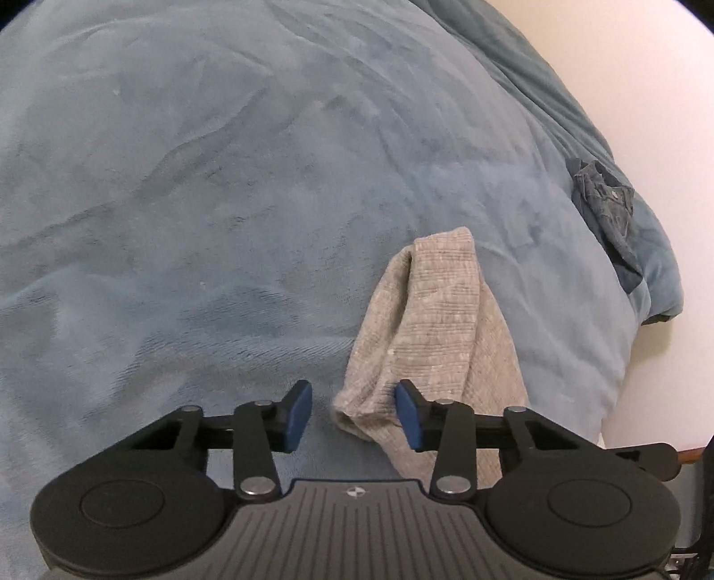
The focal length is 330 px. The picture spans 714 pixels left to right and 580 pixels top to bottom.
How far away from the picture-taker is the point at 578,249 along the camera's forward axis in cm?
30.2

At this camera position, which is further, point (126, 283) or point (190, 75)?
point (190, 75)

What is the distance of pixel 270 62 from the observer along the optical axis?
207 mm

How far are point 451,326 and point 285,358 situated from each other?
0.091 meters

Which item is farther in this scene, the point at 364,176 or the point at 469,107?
the point at 469,107

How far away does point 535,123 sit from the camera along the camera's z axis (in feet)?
1.501

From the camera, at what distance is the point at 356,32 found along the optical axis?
258mm

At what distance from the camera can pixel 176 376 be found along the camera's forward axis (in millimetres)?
140

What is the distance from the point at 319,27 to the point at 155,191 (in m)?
0.240

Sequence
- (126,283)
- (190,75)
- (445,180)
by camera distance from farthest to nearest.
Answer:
(445,180) > (190,75) > (126,283)

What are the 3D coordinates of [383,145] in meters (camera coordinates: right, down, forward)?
(0.018, -0.125, 0.235)

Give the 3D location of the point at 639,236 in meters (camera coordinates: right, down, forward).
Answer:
(0.624, -0.158, 0.532)

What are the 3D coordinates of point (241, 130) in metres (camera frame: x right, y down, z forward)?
(-0.078, -0.116, 0.187)

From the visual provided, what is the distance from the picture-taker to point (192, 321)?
15.1 centimetres

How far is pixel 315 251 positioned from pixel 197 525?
0.538 ft

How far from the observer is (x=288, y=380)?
0.540 ft

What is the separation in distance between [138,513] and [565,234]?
38.3 cm

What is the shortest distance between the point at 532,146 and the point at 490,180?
0.593 feet

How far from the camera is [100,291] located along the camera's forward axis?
0.439 feet

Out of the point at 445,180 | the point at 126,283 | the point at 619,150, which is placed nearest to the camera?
the point at 126,283

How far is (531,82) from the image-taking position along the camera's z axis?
0.611 meters

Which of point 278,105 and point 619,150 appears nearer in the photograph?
point 278,105

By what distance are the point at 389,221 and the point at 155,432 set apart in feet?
0.621
